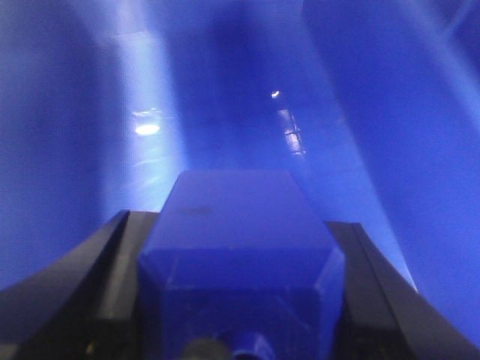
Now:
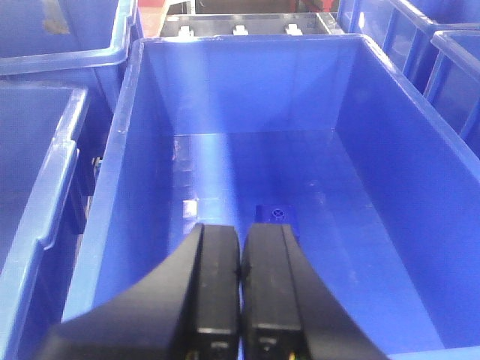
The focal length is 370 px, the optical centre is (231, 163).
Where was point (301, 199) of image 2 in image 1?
[261, 120]
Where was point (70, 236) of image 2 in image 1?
out of view
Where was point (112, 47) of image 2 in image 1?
out of view
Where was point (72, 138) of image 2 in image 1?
out of view
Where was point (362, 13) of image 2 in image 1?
out of view
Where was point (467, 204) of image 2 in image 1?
[464, 151]
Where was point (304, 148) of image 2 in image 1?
[263, 45]
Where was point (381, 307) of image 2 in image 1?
hidden
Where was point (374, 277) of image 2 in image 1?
[343, 214]
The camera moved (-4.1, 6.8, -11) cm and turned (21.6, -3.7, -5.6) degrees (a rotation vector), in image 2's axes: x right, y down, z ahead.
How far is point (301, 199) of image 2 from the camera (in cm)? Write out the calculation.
Match in image 1: (261, 120)
Lens distortion: small
Without the rotation = (261, 120) rotated by (-21.6, 3.7, 5.6) degrees = (284, 267)
Shift in y = 267 - 199 = 68 px
Pixels from centre = 267 - 163 = 104 px
Depth = (focal length * move down - pixels from centre * move ahead) / shift = (370 * 6.8 - 104 * (-11)) / 68 = (2516 - (-1144)) / 68 = 3660 / 68 = 53.8 cm
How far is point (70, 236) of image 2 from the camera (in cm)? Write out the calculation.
Match in image 1: out of view, so can't triangulate
Estimated depth: about 35.1 cm
